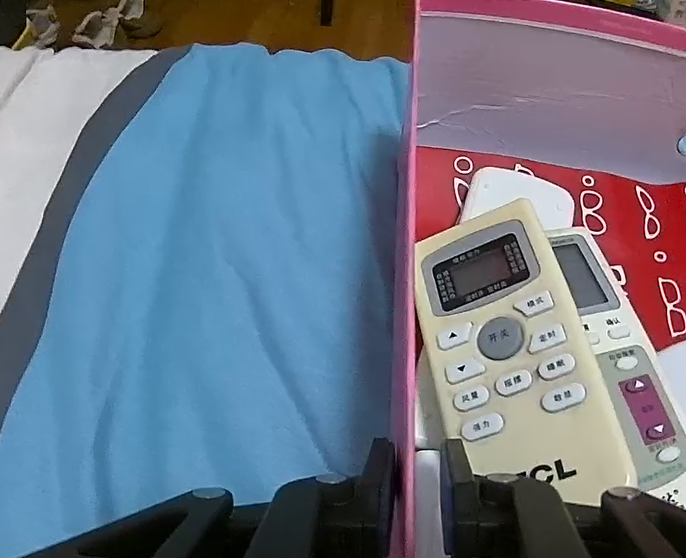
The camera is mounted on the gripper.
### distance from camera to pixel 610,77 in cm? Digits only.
25.3

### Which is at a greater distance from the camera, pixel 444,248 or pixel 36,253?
pixel 36,253

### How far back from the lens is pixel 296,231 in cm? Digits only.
27.6

